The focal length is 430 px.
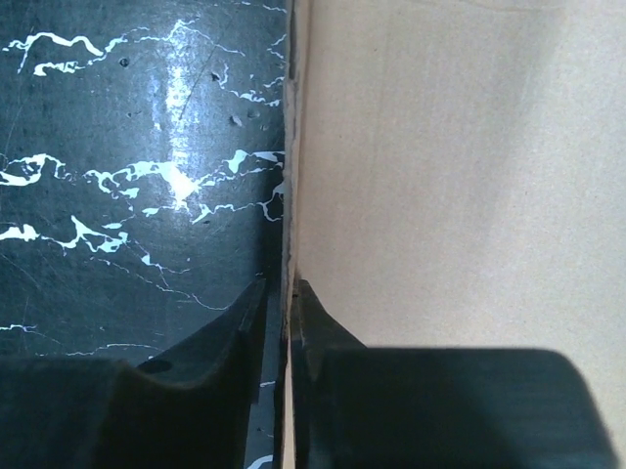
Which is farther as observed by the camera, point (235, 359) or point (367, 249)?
point (367, 249)

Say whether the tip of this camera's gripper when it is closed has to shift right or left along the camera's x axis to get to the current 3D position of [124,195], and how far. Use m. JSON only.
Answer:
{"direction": "left", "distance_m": 0.050}

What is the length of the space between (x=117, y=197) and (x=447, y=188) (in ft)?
0.359

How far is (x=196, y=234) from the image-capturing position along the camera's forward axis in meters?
0.145

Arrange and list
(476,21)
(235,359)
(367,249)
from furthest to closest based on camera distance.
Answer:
1. (367,249)
2. (476,21)
3. (235,359)

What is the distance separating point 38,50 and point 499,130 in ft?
0.466

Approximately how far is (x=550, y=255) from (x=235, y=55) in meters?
0.126

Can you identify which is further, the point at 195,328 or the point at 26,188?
the point at 195,328

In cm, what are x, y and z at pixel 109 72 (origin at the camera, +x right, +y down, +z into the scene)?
(-6.1, -4.9, 12.5)

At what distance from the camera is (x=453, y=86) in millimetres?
130

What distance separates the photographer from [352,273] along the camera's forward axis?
15.2cm

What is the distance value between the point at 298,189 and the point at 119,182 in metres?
0.059

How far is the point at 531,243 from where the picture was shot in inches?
5.92

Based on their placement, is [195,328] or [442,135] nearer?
[442,135]

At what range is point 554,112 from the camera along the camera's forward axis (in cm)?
13.4

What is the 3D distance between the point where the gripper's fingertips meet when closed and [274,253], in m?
0.012

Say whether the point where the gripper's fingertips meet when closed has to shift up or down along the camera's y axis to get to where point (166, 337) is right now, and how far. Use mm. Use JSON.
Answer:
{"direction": "down", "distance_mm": 20}

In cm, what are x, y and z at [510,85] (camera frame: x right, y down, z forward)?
(6.0, -4.5, 13.1)

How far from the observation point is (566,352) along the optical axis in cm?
16.9

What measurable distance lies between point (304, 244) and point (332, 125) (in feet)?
0.135

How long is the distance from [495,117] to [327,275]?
7.5cm

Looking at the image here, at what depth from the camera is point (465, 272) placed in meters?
0.153

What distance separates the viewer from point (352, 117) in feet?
0.434

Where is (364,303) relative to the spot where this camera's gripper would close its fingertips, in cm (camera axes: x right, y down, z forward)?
(3.2, 0.6, 0.8)

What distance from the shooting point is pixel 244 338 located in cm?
9.4

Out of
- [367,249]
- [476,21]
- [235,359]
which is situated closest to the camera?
[235,359]

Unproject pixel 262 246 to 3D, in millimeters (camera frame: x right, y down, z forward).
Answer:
(-18, 4, 148)
